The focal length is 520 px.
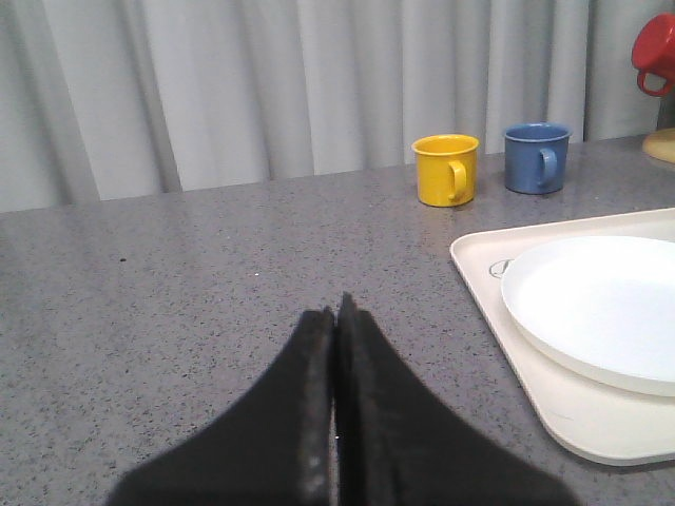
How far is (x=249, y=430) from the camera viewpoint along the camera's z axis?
68mm

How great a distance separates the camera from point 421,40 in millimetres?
691

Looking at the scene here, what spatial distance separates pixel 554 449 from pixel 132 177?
2.112 feet

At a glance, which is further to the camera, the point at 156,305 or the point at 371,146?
the point at 371,146

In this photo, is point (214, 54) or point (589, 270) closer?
point (589, 270)

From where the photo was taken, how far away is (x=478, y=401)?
32.4cm

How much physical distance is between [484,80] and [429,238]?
0.32 m

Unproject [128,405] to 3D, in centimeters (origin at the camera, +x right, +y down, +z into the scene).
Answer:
(-14.4, 12.0, 35.6)

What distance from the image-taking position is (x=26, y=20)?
2.167ft

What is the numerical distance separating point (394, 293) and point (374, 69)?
15.28 inches

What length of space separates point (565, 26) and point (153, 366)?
2.151ft

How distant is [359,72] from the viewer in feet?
2.34

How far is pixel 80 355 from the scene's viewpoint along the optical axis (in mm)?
414

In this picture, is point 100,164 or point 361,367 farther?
point 100,164

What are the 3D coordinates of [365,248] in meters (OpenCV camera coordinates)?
(0.028, 0.019, 0.531)

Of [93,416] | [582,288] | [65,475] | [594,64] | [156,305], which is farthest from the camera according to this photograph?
[594,64]

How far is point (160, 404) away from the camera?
13.88 inches

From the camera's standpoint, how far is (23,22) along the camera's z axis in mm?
663

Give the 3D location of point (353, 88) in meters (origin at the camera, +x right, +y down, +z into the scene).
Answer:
(0.021, -0.195, 0.715)

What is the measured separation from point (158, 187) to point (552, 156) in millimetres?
530

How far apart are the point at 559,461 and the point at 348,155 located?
53.8cm

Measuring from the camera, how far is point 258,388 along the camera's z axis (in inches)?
3.20

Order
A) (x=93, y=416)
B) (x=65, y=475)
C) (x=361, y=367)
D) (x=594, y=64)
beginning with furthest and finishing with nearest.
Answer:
(x=594, y=64) → (x=93, y=416) → (x=65, y=475) → (x=361, y=367)
